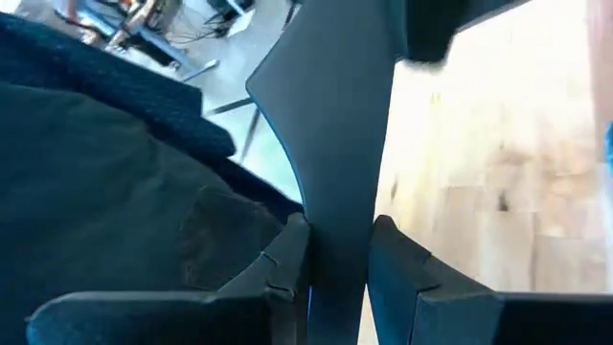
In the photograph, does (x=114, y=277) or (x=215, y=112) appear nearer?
(x=114, y=277)

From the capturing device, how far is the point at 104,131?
0.35 meters

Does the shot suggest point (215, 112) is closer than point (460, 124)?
No

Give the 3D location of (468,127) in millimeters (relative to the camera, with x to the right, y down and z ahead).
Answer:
(183, -54, 352)

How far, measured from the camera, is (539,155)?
29.5 centimetres

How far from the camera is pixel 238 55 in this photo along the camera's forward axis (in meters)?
2.98

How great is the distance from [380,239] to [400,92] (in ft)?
1.29

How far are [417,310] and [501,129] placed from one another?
0.33m

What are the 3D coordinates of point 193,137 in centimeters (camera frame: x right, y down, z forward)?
(-17.2, -5.6, 46.3)

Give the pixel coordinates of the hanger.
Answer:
(335, 193)

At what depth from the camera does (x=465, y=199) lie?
0.32 metres

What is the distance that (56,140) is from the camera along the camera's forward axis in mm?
317

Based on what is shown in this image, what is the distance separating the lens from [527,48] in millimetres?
347

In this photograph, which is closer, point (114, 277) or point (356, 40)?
point (356, 40)

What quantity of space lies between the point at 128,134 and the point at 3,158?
11.6 cm

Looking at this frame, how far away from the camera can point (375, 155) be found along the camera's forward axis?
0.336 feet

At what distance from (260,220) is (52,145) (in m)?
0.29

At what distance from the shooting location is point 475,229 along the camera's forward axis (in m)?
0.30
